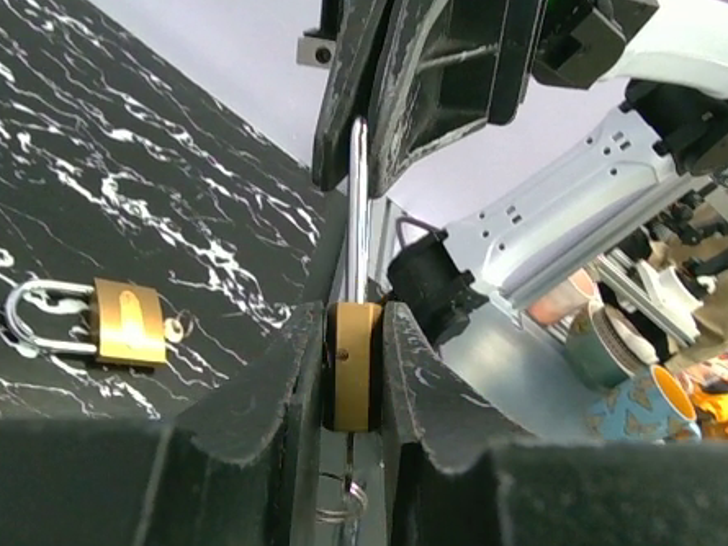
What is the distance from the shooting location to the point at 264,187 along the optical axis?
725mm

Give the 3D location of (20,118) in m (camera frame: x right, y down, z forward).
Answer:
(-0.296, -0.133, 0.536)

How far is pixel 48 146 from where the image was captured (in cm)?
53.8

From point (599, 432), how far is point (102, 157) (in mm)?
715

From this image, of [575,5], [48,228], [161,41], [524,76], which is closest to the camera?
[524,76]

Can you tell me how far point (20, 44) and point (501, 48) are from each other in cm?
56.3

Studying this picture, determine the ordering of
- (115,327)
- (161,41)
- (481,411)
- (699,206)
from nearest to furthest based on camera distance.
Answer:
1. (481,411)
2. (115,327)
3. (161,41)
4. (699,206)

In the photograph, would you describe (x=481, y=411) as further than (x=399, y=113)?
No

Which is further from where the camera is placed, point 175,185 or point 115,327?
point 175,185

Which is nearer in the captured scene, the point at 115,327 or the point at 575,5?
the point at 575,5

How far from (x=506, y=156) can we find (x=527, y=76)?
2.280 feet

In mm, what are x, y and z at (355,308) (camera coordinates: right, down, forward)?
(-2, 7, 135)

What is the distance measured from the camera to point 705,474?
0.03m

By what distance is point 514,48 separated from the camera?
193mm

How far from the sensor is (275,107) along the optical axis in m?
0.83

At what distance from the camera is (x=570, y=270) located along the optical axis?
92.4cm

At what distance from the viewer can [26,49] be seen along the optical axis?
593mm

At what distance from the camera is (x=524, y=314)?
0.98m

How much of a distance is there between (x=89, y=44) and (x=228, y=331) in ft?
1.18

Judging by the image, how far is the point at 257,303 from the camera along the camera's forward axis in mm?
599

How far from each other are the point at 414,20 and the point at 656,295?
1477 mm

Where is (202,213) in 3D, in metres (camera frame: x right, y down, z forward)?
(-0.159, -0.059, 0.624)

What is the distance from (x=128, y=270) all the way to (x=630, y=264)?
1.31 metres
